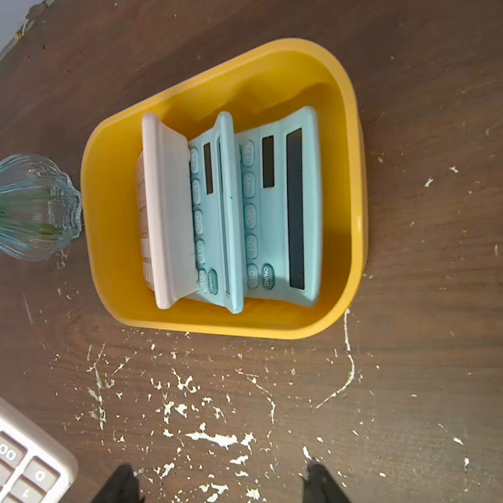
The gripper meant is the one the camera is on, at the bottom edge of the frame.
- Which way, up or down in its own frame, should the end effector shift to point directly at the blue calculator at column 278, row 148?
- It's up.
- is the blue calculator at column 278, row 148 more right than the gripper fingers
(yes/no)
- Yes.
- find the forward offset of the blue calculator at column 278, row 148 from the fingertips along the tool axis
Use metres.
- Roughly 0.191m ahead of the tips.
